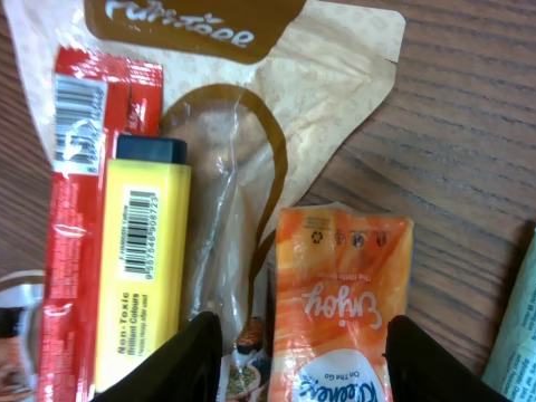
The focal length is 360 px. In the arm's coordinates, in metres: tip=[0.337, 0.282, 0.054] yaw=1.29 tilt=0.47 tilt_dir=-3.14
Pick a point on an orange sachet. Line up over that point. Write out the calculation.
Orange sachet: pixel (337, 292)
Spot straight below the gripper: (314, 313)
Error right in the image ≈ 0.007 m
Error up in the image ≈ 0.006 m
Image right, in the arm's axes = (cos(yaw), sin(yaw)) = (cos(1.29), sin(1.29)) = (0.277, 0.961)
Image up, in the arm's axes = (-sin(yaw), cos(yaw)) = (-0.961, 0.277)
Move = error right × image right + error up × image up = 0.007 × (0.277, 0.961) + 0.006 × (-0.961, 0.277) = (-0.004, 0.008) m
Goal = tip + move = (0.337, 0.282) + (-0.004, 0.008) = (0.333, 0.290) m
Distance to move = √((-0.004)² + 0.008²) = 0.009 m
Lined up before the move (within 0.02 m)? 0.009 < 0.02, so yes
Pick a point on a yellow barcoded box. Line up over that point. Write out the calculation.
Yellow barcoded box: pixel (144, 257)
Spot straight below the gripper: (314, 313)
Error right in the image ≈ -0.053 m
Error up in the image ≈ 0.017 m
Image right, in the arm's axes = (cos(yaw), sin(yaw)) = (cos(1.29), sin(1.29)) = (0.277, 0.961)
Image up, in the arm's axes = (-sin(yaw), cos(yaw)) = (-0.961, 0.277)
Move = error right × image right + error up × image up = -0.053 × (0.277, 0.961) + 0.017 × (-0.961, 0.277) = (-0.031, -0.046) m
Goal = tip + move = (0.337, 0.282) + (-0.031, -0.046) = (0.306, 0.236) m
Distance to move = √((-0.031)² + (-0.046)²) = 0.055 m
Lined up before the move (within 0.02 m)? 0.055 ≥ 0.02, so no
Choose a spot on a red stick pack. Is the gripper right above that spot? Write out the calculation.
Red stick pack: pixel (76, 201)
Spot straight below the gripper: (314, 313)
Error right in the image ≈ -0.081 m
Error up in the image ≈ 0.034 m
Image right, in the arm's axes = (cos(yaw), sin(yaw)) = (cos(1.29), sin(1.29)) = (0.277, 0.961)
Image up, in the arm's axes = (-sin(yaw), cos(yaw)) = (-0.961, 0.277)
Move = error right × image right + error up × image up = -0.081 × (0.277, 0.961) + 0.034 × (-0.961, 0.277) = (-0.055, -0.068) m
Goal = tip + move = (0.337, 0.282) + (-0.055, -0.068) = (0.282, 0.214) m
Distance to move = √((-0.055)² + (-0.068)²) = 0.087 m
Lined up (within 0.02 m)? 0.087 ≥ 0.02, so no
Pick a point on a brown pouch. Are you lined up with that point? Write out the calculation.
Brown pouch: pixel (287, 67)
Spot straight below the gripper: (314, 313)
Error right in the image ≈ -0.010 m
Error up in the image ≈ 0.079 m
Image right, in the arm's axes = (cos(yaw), sin(yaw)) = (cos(1.29), sin(1.29)) = (0.277, 0.961)
Image up, in the arm's axes = (-sin(yaw), cos(yaw)) = (-0.961, 0.277)
Move = error right × image right + error up × image up = -0.010 × (0.277, 0.961) + 0.079 × (-0.961, 0.277) = (-0.079, 0.012) m
Goal = tip + move = (0.337, 0.282) + (-0.079, 0.012) = (0.258, 0.294) m
Distance to move = √((-0.079)² + 0.012²) = 0.080 m
Lined up (within 0.02 m)? 0.080 ≥ 0.02, so no
